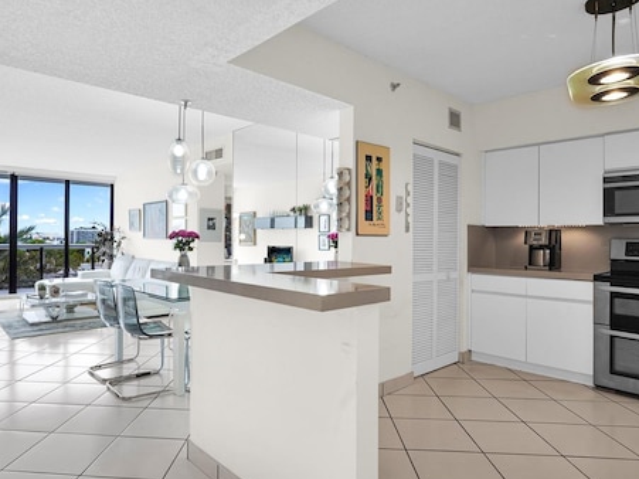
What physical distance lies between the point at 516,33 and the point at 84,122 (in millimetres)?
4579

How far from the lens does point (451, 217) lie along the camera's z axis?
435 centimetres

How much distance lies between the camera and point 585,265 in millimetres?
4355

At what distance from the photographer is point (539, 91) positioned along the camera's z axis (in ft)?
13.9

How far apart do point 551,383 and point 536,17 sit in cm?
297

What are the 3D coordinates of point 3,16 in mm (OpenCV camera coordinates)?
(-1515, -1070, 1839)

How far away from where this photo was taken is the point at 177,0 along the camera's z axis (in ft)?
6.02

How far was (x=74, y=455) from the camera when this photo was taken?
2.31m

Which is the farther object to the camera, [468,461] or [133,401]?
[133,401]

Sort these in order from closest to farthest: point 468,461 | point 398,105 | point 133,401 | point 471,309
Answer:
point 468,461
point 133,401
point 398,105
point 471,309

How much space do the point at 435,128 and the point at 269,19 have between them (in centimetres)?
245

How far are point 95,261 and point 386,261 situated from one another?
307 inches

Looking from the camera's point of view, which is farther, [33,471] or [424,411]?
[424,411]

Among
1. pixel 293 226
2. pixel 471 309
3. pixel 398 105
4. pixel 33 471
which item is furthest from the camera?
pixel 293 226

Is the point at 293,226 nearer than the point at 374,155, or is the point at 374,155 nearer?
the point at 374,155

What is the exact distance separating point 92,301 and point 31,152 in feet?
8.75

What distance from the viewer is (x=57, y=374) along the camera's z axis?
3.61 metres

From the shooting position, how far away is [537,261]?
14.8 ft

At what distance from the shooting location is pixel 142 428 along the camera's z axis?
8.83 feet

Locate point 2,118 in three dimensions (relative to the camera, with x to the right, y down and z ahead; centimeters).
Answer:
(-374, -143, 453)

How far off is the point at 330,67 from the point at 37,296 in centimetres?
561

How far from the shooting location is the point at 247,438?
2.03 m

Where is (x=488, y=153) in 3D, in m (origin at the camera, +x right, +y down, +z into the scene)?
(1.74, -0.90, 4.64)
